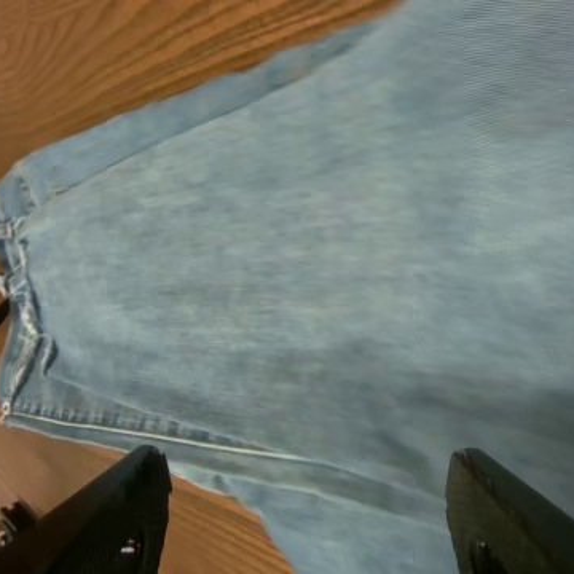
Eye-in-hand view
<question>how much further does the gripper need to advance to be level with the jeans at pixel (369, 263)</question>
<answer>5.6 in or so.</answer>
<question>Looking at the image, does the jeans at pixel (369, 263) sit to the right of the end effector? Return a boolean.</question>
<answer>True</answer>
